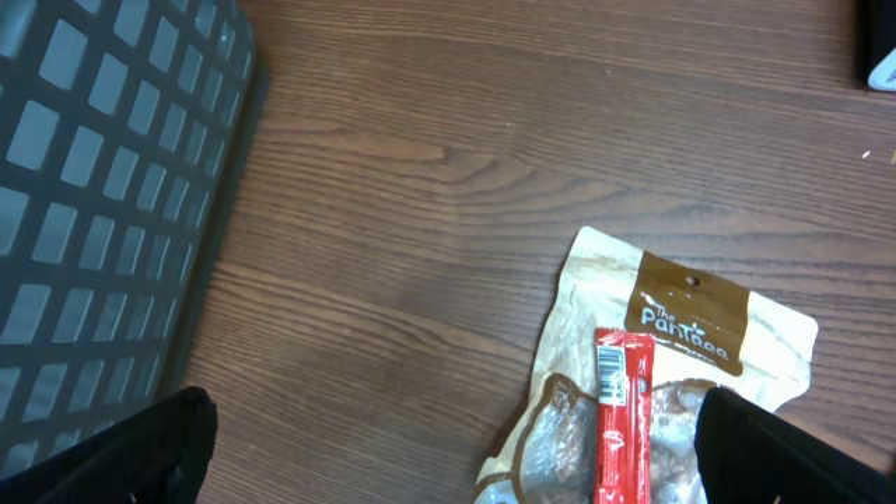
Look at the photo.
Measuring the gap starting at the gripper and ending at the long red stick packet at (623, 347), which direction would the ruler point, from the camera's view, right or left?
right

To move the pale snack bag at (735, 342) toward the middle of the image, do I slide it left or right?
left

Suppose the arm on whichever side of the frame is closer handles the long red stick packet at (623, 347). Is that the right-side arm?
yes

